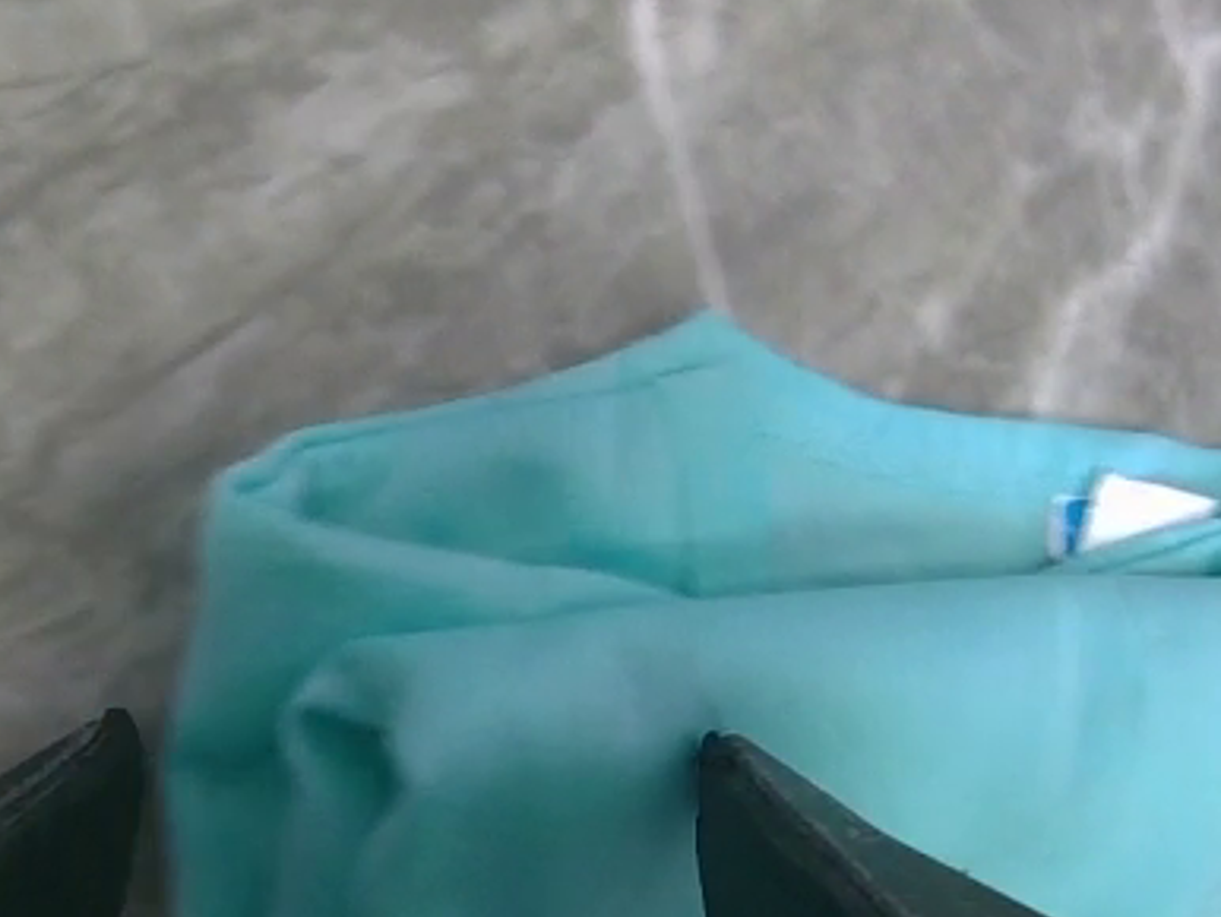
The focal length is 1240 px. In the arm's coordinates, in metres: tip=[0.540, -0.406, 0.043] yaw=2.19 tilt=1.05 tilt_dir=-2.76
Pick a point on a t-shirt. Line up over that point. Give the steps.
T-shirt: at (498, 792)
Spot straight below the gripper: (414, 755)
Gap right in the image ≈ 0.008 m
Gap up in the image ≈ -0.004 m
Image right, in the arm's axes = (cos(yaw), sin(yaw)) = (cos(2.19), sin(2.19)) = (-0.580, 0.814)
Image up, in the arm's axes = (-sin(yaw), cos(yaw)) = (-0.814, -0.580)
Move = gap right × image right + gap up × image up = 0.008 × (-0.580, 0.814) + (-0.004) × (-0.814, -0.580) = (-0.001, 0.009) m
Goal = tip + move = (0.540, -0.406) + (-0.001, 0.009) = (0.539, -0.397) m
Distance to move = √((-0.001)² + 0.009²) = 0.009 m
Lined up before moving (within 0.02 m)? 0.009 < 0.02, so yes
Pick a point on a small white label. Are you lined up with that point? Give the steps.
Small white label: at (1121, 507)
Spot straight below the gripper: (414, 755)
Gap right in the image ≈ 0.131 m
Gap up in the image ≈ 0.044 m
Image right, in the arm's axes = (cos(yaw), sin(yaw)) = (cos(2.19), sin(2.19)) = (-0.580, 0.814)
Image up, in the arm's axes = (-sin(yaw), cos(yaw)) = (-0.814, -0.580)
Move = gap right × image right + gap up × image up = 0.131 × (-0.580, 0.814) + 0.044 × (-0.814, -0.580) = (-0.112, 0.081) m
Goal = tip + move = (0.540, -0.406) + (-0.112, 0.081) = (0.428, -0.325) m
Distance to move = √((-0.112)² + 0.081²) = 0.138 m
Lined up (within 0.02 m)? 0.138 ≥ 0.02, so no
